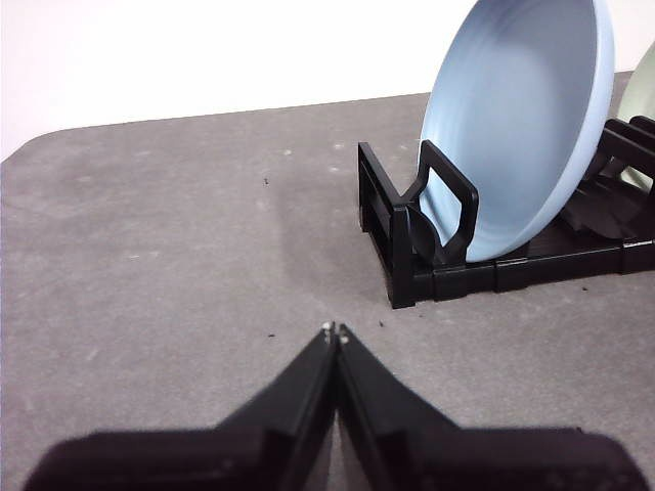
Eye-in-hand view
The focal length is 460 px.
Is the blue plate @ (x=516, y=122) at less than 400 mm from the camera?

yes

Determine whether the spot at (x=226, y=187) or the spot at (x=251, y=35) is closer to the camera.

spot at (x=226, y=187)

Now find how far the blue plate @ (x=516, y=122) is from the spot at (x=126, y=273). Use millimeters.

313

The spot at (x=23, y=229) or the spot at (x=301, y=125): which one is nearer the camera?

spot at (x=23, y=229)

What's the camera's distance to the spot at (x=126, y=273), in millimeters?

370

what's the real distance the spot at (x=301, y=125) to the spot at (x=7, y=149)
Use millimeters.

471

